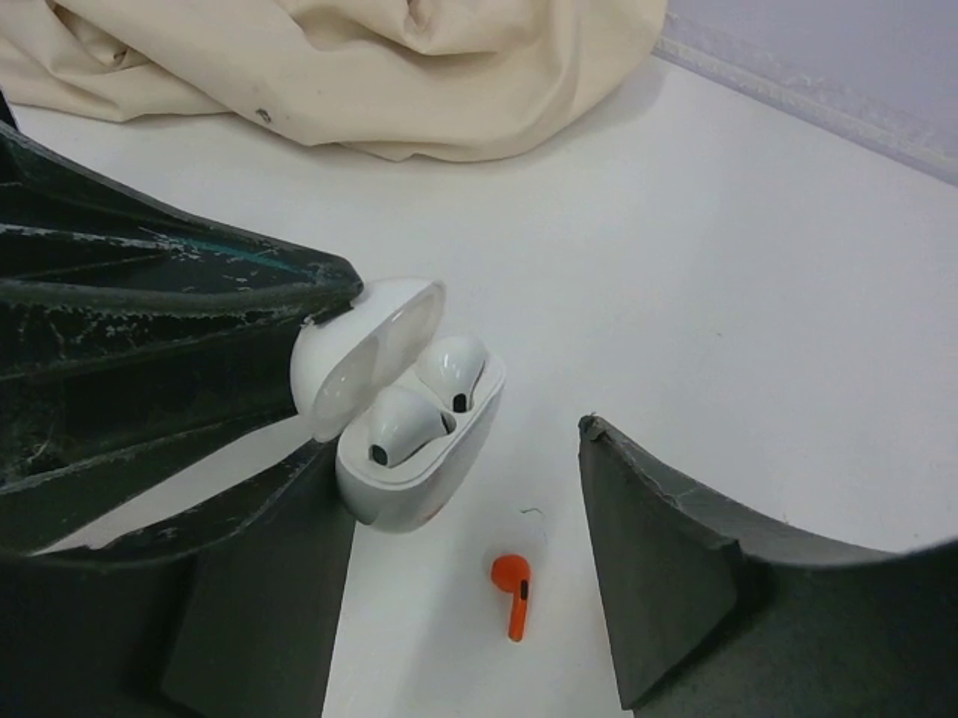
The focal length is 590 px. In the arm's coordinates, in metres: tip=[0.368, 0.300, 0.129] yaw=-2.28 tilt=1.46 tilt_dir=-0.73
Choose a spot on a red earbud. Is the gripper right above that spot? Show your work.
Red earbud: at (512, 590)
Going straight down, the gripper lands at: (471, 426)
Offset right in the image ≈ 0.034 m
Offset up in the image ≈ -0.017 m
Image right, in the arm's axes = (cos(yaw), sin(yaw)) = (cos(-2.28), sin(-2.28)) = (-0.651, -0.759)
Image up, in the arm's axes = (-sin(yaw), cos(yaw)) = (0.759, -0.651)
Move = offset right × image right + offset up × image up = 0.034 × (-0.651, -0.759) + (-0.017) × (0.759, -0.651) = (-0.035, -0.015) m
Target = tip + move = (0.368, 0.300) + (-0.035, -0.015) = (0.333, 0.285) m
Distance to move = √((-0.035)² + (-0.015)²) = 0.038 m
Lined up (within 0.02 m)? 0.038 ≥ 0.02, so no
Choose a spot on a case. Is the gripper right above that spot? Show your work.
Case: at (427, 476)
Going straight down, the gripper lands at: (471, 426)
Offset right in the image ≈ -0.012 m
Offset up in the image ≈ -0.025 m
Image right, in the arm's axes = (cos(yaw), sin(yaw)) = (cos(-2.28), sin(-2.28)) = (-0.651, -0.759)
Image up, in the arm's axes = (-sin(yaw), cos(yaw)) = (0.759, -0.651)
Move = offset right × image right + offset up × image up = -0.012 × (-0.651, -0.759) + (-0.025) × (0.759, -0.651) = (-0.011, 0.025) m
Target = tip + move = (0.368, 0.300) + (-0.011, 0.025) = (0.357, 0.325) m
Distance to move = √((-0.011)² + 0.025²) = 0.027 m
Lined up (within 0.02 m)? 0.027 ≥ 0.02, so no
